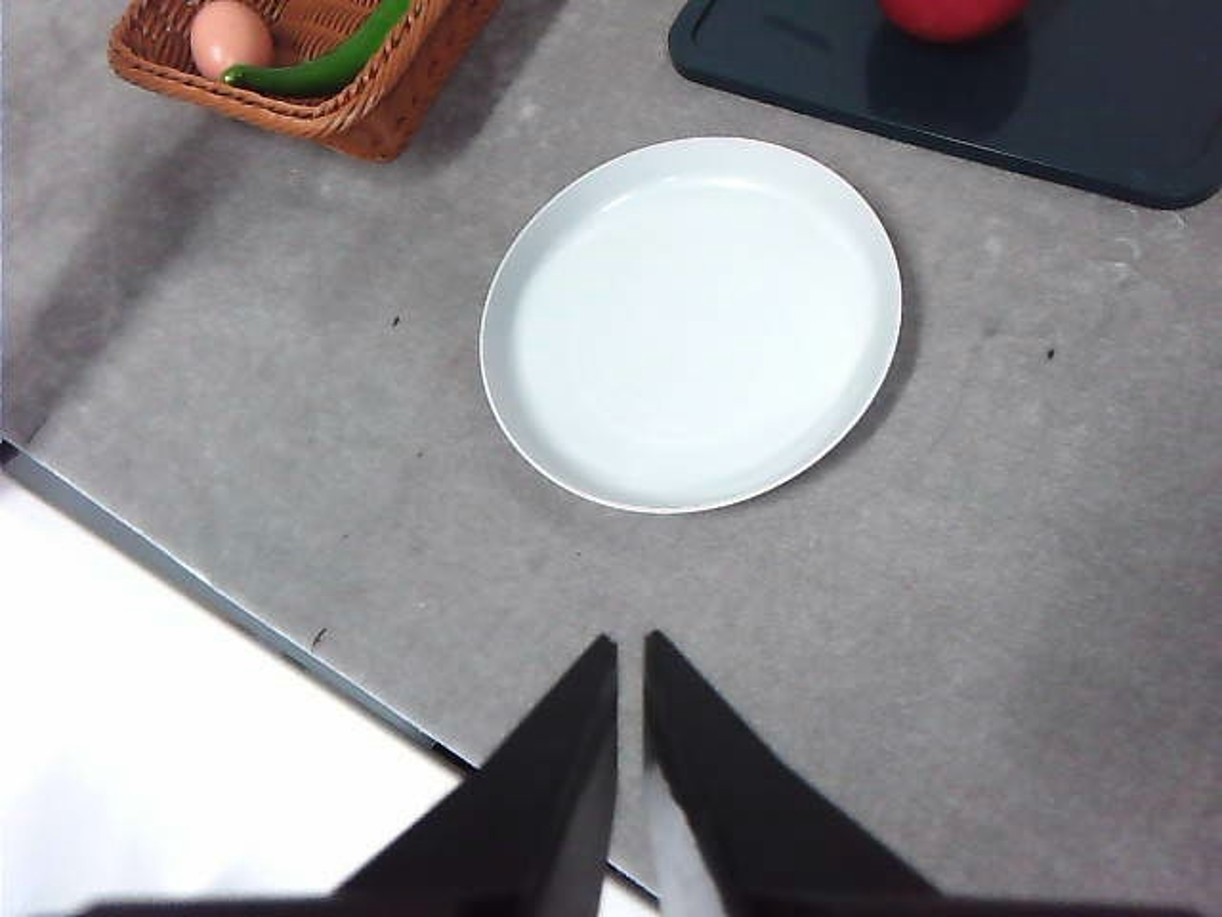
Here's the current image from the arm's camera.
Q: How far away from the viewer does the green vegetable sit?
(A) 819 mm (B) 448 mm (C) 245 mm
A: B
Q: Determine whether the plate is wider than 100 mm.
(A) No (B) Yes
A: B
Q: How far does the camera sit from the plate?
(A) 386 mm (B) 578 mm
A: A
Q: Looking at this photo, what's the depth of the woven brown wicker basket?
(A) 285 mm (B) 435 mm (C) 122 mm (D) 187 mm
A: B
